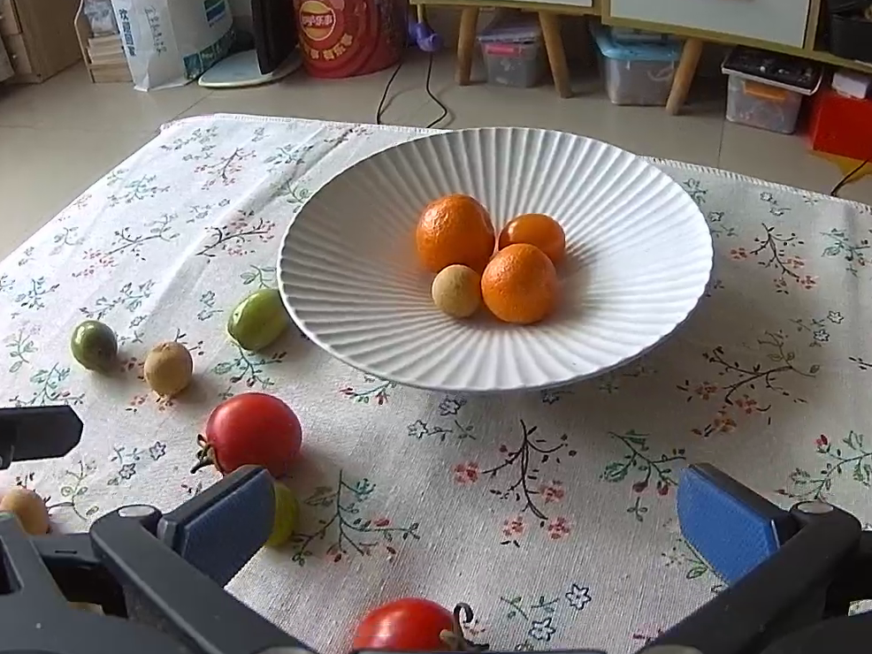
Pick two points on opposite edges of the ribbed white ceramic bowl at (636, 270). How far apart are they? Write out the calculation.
Real size ≈ 20.3 cm
Edges: (279, 260), (712, 260)
Size in pixels = 712 - 279 = 433 px
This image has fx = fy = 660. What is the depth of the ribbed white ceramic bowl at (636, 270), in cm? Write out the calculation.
Depth = focal length × real size / size in pixels = 660 × 20.3 / 433 = 30.9 cm
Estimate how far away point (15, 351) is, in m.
0.333
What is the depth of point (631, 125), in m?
1.169
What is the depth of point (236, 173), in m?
0.465
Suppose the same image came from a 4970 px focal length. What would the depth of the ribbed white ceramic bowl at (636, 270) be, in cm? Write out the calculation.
Depth = focal length × real size / size in pixels = 4970 × 20.3 / 433 = 233.0 cm
